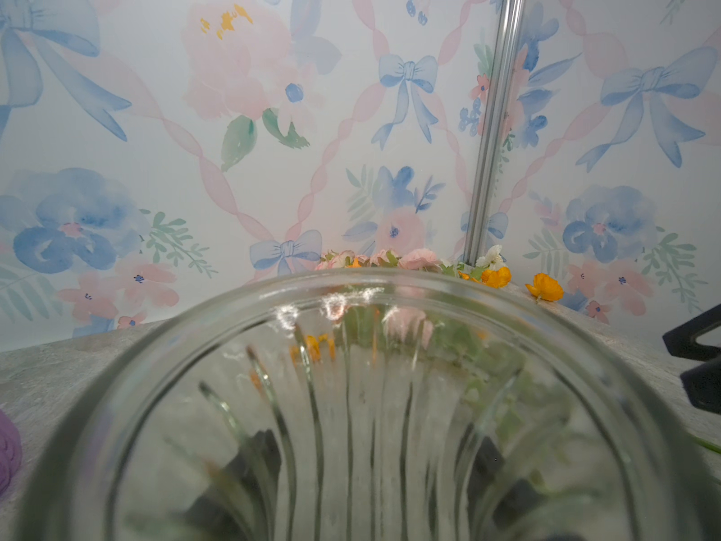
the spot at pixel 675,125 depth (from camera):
0.46 m
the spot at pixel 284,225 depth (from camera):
0.58 m
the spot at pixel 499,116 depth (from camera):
0.69 m
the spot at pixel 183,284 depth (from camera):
0.52 m
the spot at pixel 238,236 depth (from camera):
0.54 m
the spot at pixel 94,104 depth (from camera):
0.41 m
